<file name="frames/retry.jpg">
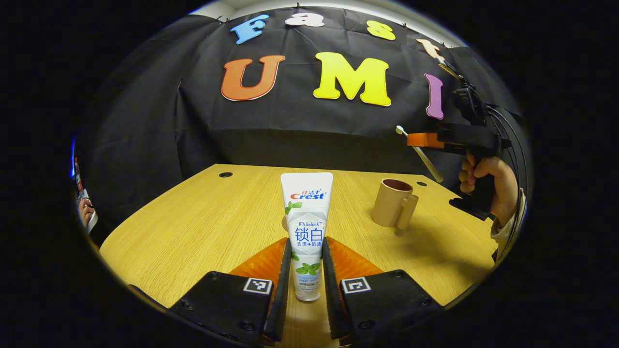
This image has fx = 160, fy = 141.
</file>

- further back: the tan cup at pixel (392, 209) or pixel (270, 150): pixel (270, 150)
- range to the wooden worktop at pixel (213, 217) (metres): 0.278
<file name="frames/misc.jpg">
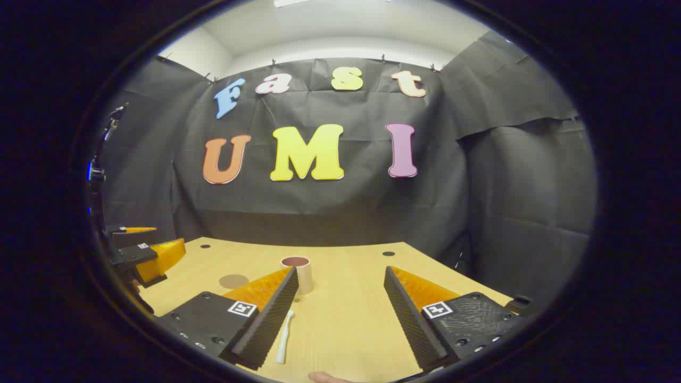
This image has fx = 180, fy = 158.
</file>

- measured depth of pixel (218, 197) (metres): 0.741
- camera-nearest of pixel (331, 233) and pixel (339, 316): pixel (339, 316)
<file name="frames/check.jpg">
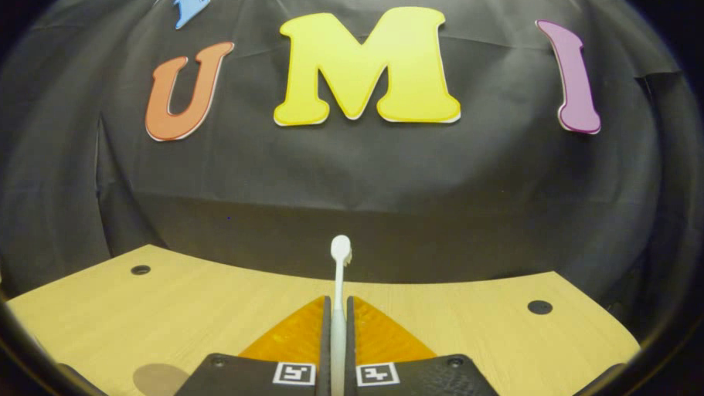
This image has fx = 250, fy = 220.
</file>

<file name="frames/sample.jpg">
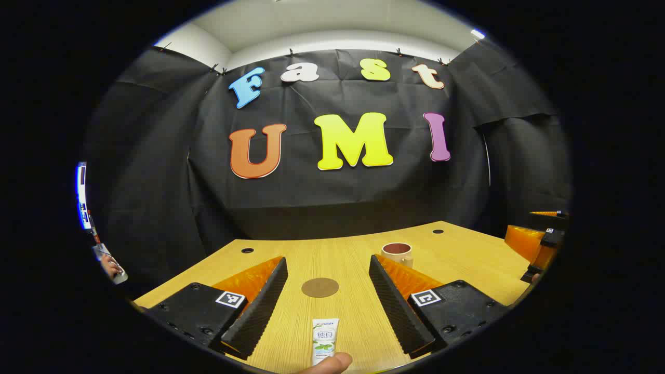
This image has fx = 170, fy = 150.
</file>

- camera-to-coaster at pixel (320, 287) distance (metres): 0.334
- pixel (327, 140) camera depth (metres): 0.701
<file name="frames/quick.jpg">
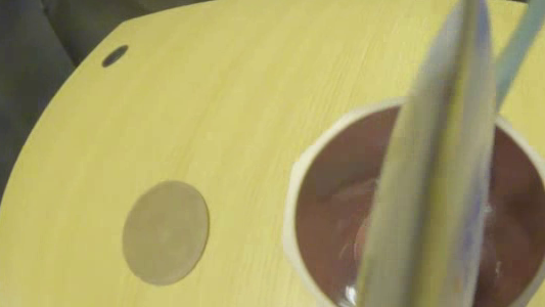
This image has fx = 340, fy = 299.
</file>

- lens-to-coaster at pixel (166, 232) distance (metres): 0.259
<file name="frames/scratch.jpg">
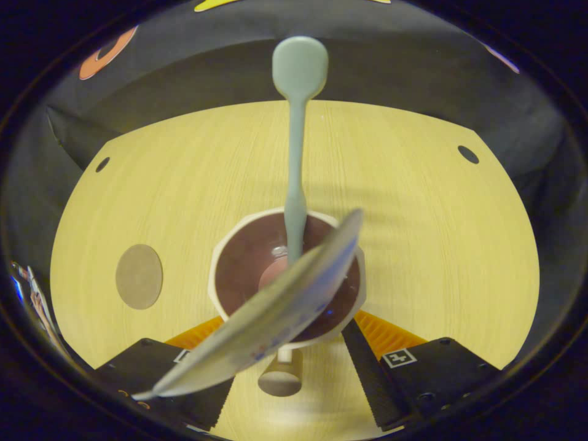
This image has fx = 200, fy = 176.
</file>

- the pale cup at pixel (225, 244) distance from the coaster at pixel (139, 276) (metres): 0.206
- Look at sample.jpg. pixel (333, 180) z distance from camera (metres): 0.694
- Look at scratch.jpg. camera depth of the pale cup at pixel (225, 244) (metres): 0.096
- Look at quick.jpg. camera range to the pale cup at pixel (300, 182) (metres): 0.094
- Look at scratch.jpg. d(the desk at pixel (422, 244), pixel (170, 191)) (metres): 0.352
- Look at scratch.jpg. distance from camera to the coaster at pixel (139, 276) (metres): 0.191
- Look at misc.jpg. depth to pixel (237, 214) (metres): 0.746
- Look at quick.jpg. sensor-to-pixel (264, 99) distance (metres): 0.308
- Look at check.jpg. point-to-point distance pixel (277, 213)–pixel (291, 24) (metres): 0.497
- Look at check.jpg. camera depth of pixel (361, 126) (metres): 0.433
